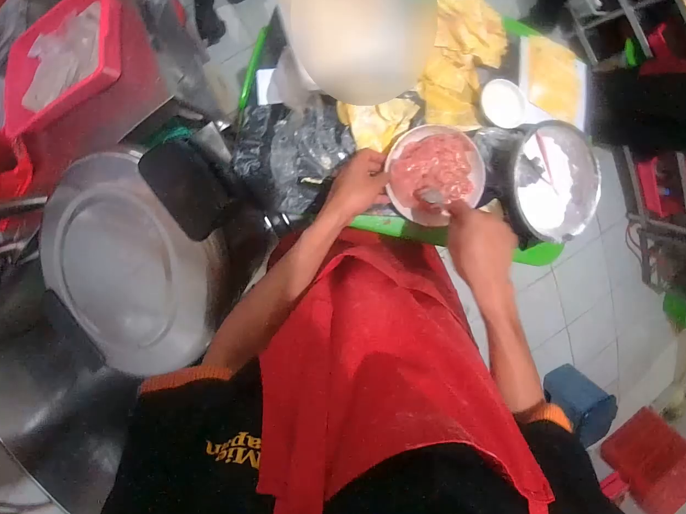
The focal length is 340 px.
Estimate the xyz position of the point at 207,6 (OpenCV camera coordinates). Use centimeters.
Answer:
(-56.6, -99.7, 99.0)

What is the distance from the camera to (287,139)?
550 millimetres

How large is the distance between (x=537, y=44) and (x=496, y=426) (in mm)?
687

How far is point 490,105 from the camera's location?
1.704ft

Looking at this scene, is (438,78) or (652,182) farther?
(652,182)

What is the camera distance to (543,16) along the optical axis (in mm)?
1183

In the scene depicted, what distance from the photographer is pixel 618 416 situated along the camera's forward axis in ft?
6.252

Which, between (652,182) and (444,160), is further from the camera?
(652,182)

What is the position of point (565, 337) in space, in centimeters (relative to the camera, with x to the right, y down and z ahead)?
(134.7, 49.9, 169.1)

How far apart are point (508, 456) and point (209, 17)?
153.7cm

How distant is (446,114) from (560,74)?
29.4 cm

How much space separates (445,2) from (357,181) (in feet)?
1.208

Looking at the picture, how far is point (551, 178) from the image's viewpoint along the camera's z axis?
0.550 meters

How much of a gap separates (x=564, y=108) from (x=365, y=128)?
0.429m

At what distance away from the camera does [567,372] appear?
1.653m

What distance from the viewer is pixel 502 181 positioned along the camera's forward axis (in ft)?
1.878

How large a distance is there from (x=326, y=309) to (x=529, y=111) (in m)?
0.521

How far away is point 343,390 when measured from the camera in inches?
10.17

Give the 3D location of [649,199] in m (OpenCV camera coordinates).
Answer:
(1.655, -0.323, 1.241)

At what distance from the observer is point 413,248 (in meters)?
0.704
